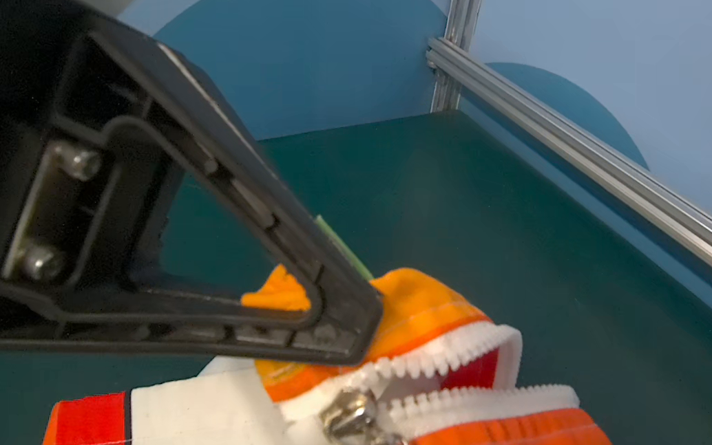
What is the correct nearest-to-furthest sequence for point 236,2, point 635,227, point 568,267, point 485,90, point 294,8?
1. point 568,267
2. point 635,227
3. point 236,2
4. point 294,8
5. point 485,90

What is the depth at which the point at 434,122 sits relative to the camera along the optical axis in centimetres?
74.9

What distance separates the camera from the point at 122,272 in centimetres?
11.2

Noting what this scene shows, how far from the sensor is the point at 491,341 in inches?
4.44

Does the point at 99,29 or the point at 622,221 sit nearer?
the point at 99,29

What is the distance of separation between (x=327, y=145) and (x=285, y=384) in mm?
571

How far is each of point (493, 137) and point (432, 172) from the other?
159 mm

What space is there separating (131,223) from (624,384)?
428 millimetres

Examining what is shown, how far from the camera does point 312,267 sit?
105 millimetres

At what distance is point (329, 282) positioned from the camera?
0.105 metres

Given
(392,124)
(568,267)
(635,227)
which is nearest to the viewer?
(568,267)

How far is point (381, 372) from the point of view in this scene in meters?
0.107

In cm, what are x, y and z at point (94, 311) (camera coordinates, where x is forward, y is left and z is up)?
(10.0, 5.4, -1.7)

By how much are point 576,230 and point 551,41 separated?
239 millimetres

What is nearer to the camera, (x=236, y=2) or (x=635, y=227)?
(x=635, y=227)

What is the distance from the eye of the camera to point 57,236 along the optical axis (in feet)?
0.327

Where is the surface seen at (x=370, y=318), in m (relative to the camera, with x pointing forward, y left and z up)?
(0.104, -0.004, -0.020)

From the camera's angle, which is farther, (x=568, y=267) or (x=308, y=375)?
(x=568, y=267)

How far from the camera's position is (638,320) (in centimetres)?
45.6

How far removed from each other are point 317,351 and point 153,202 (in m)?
0.050

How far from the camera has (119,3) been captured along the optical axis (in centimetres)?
11.4

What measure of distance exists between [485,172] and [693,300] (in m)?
0.282

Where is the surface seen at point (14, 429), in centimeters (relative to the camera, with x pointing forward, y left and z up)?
(33.5, 23.8, -13.6)
